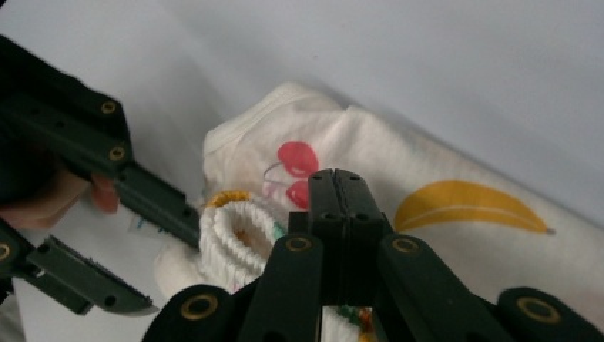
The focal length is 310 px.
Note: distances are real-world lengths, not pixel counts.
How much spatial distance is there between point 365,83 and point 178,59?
135 mm

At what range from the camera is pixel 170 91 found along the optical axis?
20.5 cm

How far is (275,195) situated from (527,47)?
0.117m

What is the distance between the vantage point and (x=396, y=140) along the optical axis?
0.358 feet

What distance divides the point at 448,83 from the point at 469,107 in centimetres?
1.5

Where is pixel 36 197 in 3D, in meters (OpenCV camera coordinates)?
(-0.118, 0.012, 0.136)

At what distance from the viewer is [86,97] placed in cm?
12.7

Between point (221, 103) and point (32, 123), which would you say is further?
point (221, 103)

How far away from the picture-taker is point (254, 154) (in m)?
0.121

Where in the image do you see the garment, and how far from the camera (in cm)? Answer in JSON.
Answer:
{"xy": [235, 238], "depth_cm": 9.1}

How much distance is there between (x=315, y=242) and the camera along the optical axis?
67 millimetres

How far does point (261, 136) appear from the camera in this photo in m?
0.122

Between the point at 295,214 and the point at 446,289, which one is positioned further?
the point at 295,214

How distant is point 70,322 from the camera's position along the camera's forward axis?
0.631ft

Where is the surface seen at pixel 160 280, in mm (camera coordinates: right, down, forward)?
(-68, 53, 149)

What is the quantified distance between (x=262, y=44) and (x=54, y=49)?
0.248 meters

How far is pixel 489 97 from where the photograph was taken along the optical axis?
124mm

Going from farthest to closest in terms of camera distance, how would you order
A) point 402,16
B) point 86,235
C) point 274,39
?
1. point 86,235
2. point 274,39
3. point 402,16
